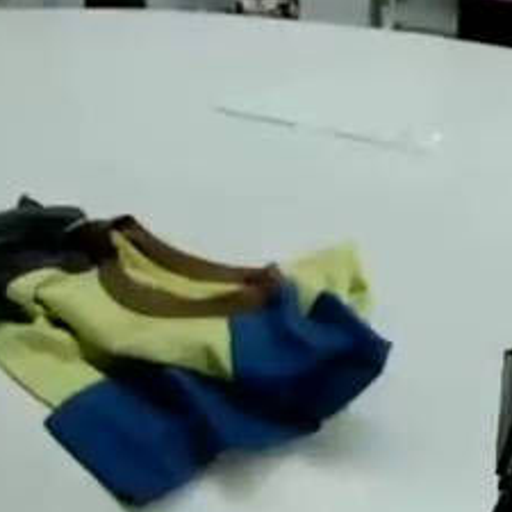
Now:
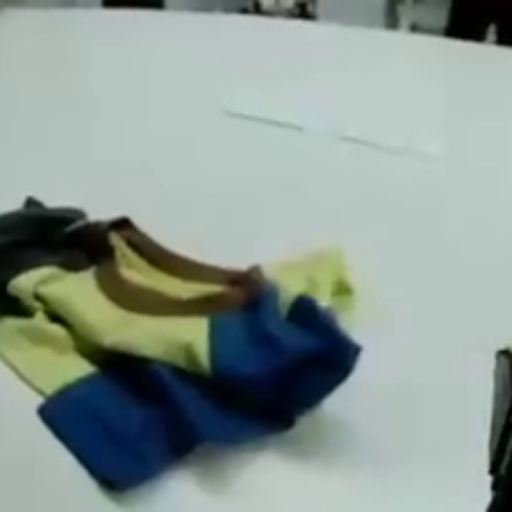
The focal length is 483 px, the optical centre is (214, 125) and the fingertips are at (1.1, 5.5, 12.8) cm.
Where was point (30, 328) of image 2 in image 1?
[31, 334]
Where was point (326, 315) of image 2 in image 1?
[350, 311]
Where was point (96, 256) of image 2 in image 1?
[98, 256]
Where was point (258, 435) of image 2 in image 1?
[283, 440]
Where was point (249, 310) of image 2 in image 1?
[269, 309]
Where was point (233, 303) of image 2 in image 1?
[251, 303]
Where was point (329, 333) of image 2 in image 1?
[357, 330]
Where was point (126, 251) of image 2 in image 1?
[130, 251]
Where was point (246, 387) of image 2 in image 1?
[270, 389]
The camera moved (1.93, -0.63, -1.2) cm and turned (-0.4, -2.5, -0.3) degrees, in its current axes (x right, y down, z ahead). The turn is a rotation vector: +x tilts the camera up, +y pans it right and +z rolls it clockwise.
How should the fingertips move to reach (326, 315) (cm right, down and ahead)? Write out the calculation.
Same point in image 1: (350, 311)
Lens distortion: noticeable, but triangulation still works here
Corrected for the turn = (350, 311) rotated by (0.4, 2.5, 0.3) degrees = (372, 310)
Shift in x = 372 - 326 = 46 px
Pixels from centre = 372 - 214 = 158 px
Depth = (focal length × move right - pixels from centre × move ahead) / shift = (483 × 1.93 - 158 × (-1.2)) / 46 = (932.19 - (-189.6)) / 46 = 1121.79 / 46 = 24.4 cm
Right of the camera ≈ 6.0 cm
Down from the camera ≈ 10.3 cm
Offset = (right, down, depth) - fingertips = (6.0, 10.3, 24.4) - (1.1, 5.5, 12.8) = (4.9, 4.8, 11.6) cm
Between the fingers? no
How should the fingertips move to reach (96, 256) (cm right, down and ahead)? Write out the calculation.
Same point in image 1: (98, 256)
Lens distortion: small
Corrected for the turn = (98, 256) rotated by (0.4, 2.5, 0.3) degrees = (120, 251)
Shift in x = 120 - 96 = 24 px
Pixels from centre = 120 - 214 = -94 px
Depth = (focal length × move right - pixels from centre × move ahead) / shift = (483 × 1.93 - (-94) × (-1.2)) / 24 = (932.19 - 112.8) / 24 = 819.39 / 24 = 34.1 cm
Right of the camera ≈ -8.7 cm
Down from the camera ≈ 9.7 cm
Offset = (right, down, depth) - fingertips = (-8.7, 9.7, 34.1) - (1.1, 5.5, 12.8) = (-9.8, 4.2, 21.3) cm
Between the fingers? no
